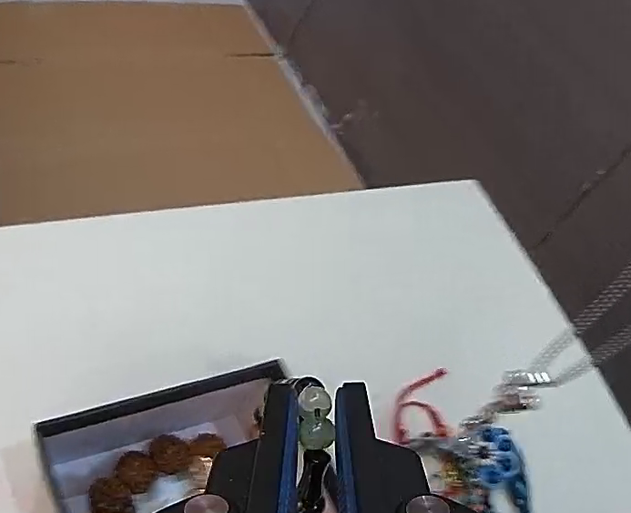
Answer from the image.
[INFO] lens-to-spot at <379, 340> distance (m): 0.33
[INFO] range to the spot at <137, 56> (m): 1.11
[INFO] spatial distance the spot at <298, 132> to the open box at <162, 404> (m): 0.98
[INFO] the open box at <162, 404> range from camera (m): 0.21
[INFO] viewer distance to the spot at <298, 132> (m): 1.14
[INFO] the spot at <189, 245> to the spot at <404, 436> dist (m): 0.16
